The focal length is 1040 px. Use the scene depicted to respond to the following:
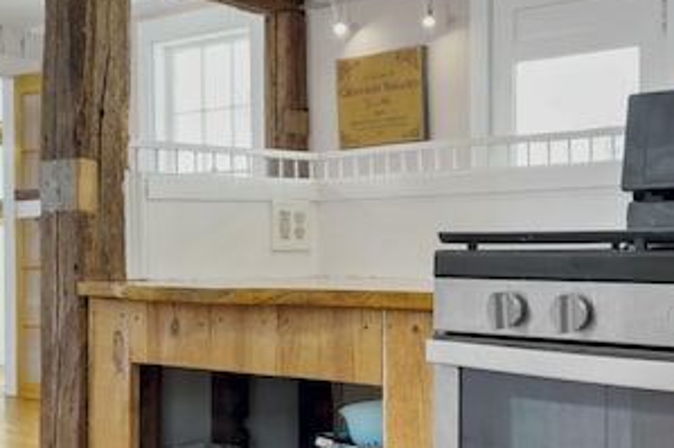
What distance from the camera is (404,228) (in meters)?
2.72

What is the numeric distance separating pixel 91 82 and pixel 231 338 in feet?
2.06

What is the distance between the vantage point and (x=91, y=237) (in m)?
2.07

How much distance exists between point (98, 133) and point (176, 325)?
453mm

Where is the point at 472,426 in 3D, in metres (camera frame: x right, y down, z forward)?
(0.18, 0.26, 1.32)

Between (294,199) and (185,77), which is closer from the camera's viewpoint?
(294,199)

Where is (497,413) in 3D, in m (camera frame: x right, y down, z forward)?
(0.20, 0.24, 1.29)

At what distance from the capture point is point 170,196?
8.51 feet

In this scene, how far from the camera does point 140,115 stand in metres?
5.87

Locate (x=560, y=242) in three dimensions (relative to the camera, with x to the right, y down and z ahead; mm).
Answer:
(282, 23, 1292)

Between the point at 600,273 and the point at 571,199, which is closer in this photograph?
the point at 600,273

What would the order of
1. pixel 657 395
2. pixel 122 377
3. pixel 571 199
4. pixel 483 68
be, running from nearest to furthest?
pixel 657 395
pixel 122 377
pixel 571 199
pixel 483 68

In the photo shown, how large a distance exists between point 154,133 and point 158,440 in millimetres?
3970

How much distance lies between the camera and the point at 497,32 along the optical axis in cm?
451

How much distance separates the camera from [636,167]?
6.22 feet

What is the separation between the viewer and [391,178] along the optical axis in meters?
2.75

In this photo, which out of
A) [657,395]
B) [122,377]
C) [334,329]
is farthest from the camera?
[122,377]

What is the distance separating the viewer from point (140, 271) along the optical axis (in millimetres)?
2544

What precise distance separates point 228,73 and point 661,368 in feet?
15.4

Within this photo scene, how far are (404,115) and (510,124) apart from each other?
0.57 meters

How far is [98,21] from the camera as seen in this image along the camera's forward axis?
6.85 feet

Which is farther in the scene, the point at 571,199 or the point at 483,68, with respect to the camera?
the point at 483,68

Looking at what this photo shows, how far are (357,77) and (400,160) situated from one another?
1.93 ft
